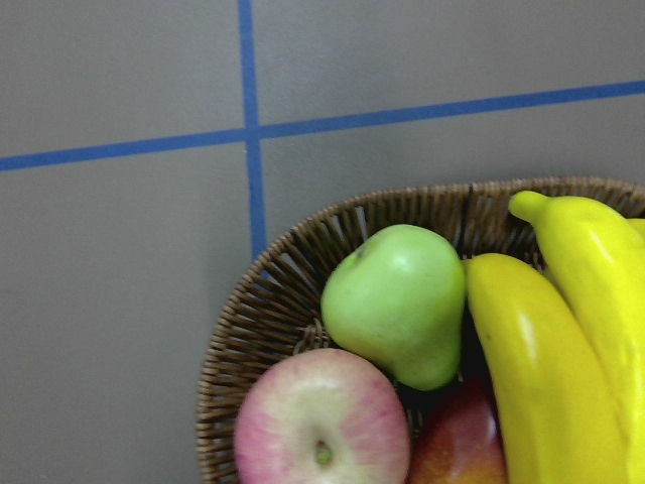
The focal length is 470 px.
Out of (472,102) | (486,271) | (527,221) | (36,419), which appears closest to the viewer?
(486,271)

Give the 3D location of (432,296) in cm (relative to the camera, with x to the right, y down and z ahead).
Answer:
(5.1, 2.6, 21.7)

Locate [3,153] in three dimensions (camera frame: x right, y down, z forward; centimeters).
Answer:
(-22.1, -6.0, 32.0)

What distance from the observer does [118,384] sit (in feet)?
0.932

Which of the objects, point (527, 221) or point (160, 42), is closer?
point (527, 221)

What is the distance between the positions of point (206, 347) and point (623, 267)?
0.225m

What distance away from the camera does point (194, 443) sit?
0.904 feet

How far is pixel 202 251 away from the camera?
302mm

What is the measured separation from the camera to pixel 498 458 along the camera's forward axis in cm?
20.3

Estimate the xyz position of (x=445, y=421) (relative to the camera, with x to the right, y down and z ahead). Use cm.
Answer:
(5.9, 8.7, 22.3)

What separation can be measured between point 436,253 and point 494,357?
5.4 cm

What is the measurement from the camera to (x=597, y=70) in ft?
1.062

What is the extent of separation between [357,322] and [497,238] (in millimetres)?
111

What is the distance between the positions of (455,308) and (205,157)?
0.633 feet

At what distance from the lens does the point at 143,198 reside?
311 mm

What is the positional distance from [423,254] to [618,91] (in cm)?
21.3

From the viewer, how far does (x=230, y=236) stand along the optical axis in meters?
0.304

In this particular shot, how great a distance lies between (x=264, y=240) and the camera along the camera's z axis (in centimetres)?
30.2

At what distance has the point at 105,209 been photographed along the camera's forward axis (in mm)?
310

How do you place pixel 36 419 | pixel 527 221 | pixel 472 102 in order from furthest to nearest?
pixel 472 102, pixel 36 419, pixel 527 221

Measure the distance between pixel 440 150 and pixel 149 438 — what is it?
0.846 ft

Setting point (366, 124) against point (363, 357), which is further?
point (366, 124)

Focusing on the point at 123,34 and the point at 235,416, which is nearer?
the point at 235,416
